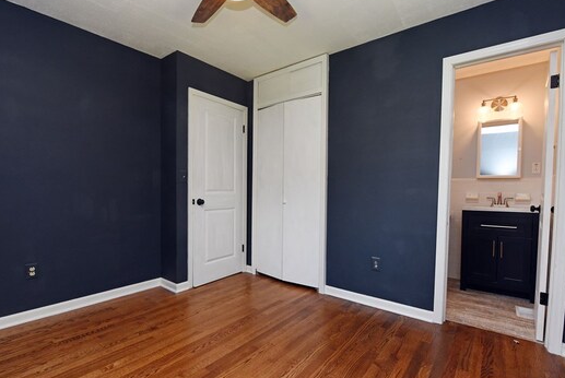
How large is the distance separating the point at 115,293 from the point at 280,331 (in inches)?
69.6

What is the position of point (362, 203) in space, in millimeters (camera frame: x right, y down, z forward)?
(782, 157, 2927)

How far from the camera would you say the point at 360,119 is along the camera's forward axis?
2961mm

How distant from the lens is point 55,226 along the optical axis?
237cm

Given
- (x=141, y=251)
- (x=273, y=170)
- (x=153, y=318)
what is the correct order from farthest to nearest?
(x=273, y=170) > (x=141, y=251) > (x=153, y=318)

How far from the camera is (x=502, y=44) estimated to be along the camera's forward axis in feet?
7.59

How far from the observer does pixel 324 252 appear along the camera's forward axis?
313 cm

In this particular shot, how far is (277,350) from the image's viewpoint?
1.97 m

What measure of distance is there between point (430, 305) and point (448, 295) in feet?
2.64

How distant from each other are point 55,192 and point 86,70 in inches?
46.8

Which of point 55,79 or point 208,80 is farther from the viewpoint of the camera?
point 208,80

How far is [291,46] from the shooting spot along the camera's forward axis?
2.97 m

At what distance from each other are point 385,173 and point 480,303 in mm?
1618

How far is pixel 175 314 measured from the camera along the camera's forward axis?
2464mm

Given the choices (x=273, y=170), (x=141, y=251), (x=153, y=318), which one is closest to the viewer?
(x=153, y=318)

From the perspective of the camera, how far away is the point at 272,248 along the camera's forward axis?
11.7ft

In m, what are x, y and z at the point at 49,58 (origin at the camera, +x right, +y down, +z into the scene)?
(-2.03, -1.13, 2.38)

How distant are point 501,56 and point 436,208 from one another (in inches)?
48.4

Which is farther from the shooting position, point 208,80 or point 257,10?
point 208,80

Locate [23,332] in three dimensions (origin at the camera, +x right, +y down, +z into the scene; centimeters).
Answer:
(-200, 111, 201)

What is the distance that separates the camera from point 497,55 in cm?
234

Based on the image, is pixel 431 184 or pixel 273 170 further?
pixel 273 170

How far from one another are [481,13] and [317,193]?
1.99 meters
